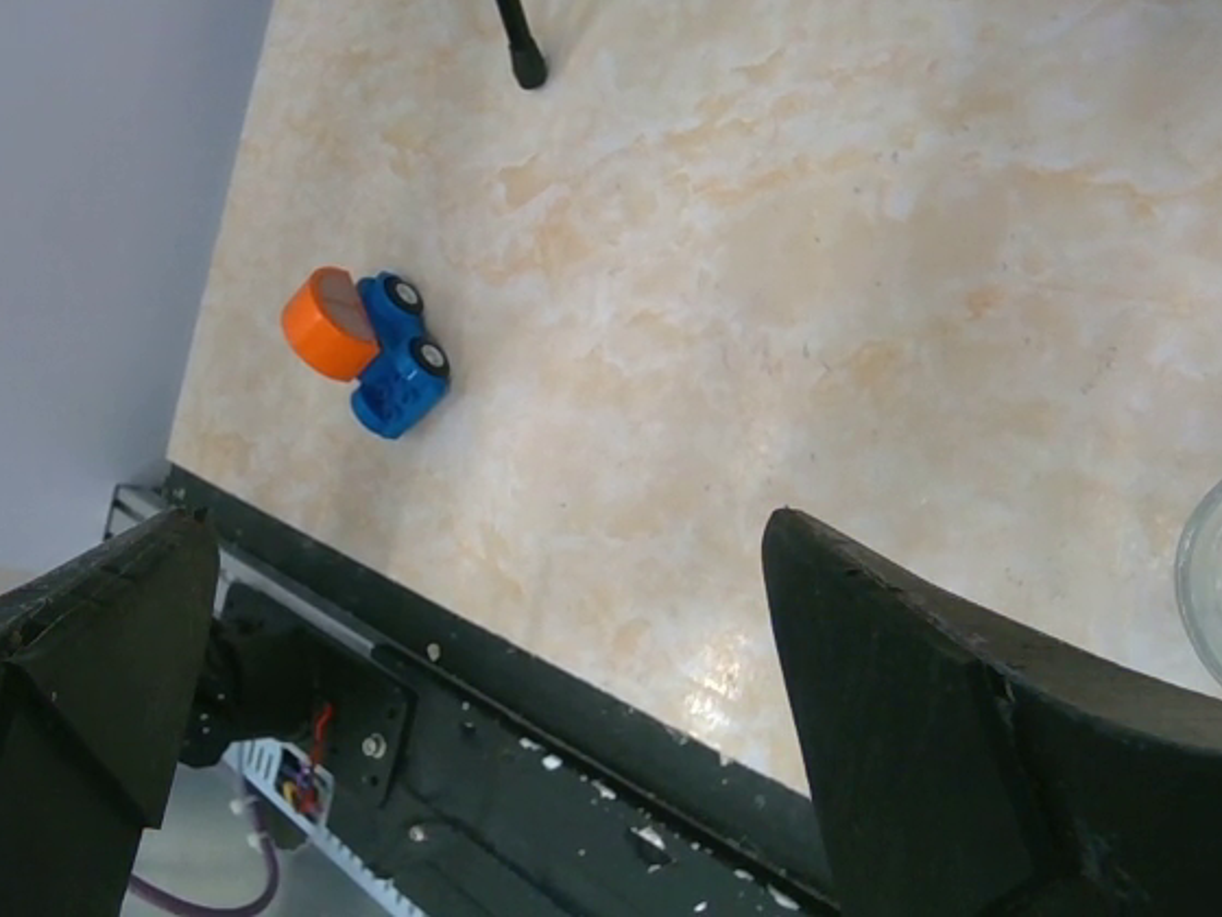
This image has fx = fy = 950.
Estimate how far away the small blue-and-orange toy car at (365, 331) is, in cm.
54.1
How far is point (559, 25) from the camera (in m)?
0.54
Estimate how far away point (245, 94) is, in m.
0.81
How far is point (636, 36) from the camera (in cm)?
49.7
